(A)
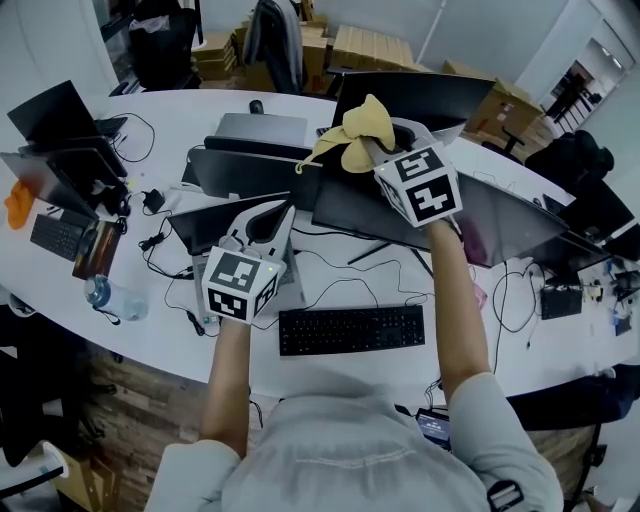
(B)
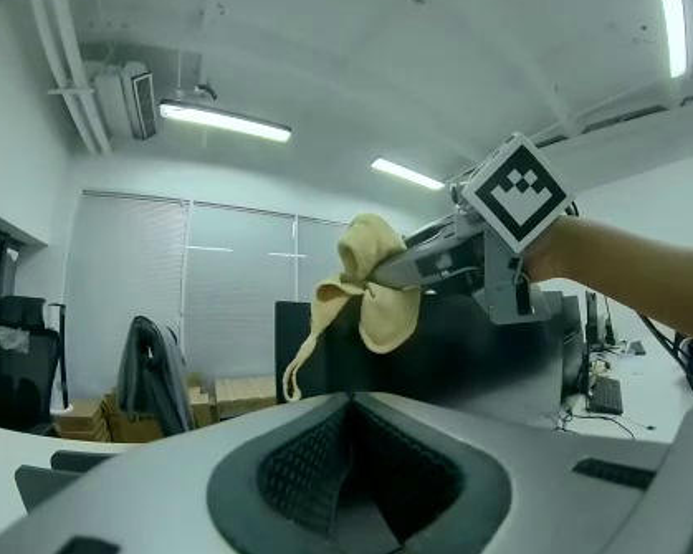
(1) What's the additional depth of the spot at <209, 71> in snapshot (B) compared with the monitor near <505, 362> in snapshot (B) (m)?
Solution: 1.58 metres
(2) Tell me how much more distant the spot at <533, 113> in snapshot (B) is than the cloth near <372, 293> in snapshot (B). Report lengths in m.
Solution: 2.24 metres
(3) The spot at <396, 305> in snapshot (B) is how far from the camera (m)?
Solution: 0.26 metres
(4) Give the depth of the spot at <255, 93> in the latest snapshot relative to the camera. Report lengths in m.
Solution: 2.37 metres
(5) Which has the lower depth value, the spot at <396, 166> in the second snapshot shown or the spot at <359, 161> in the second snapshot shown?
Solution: The spot at <396, 166> in the second snapshot shown
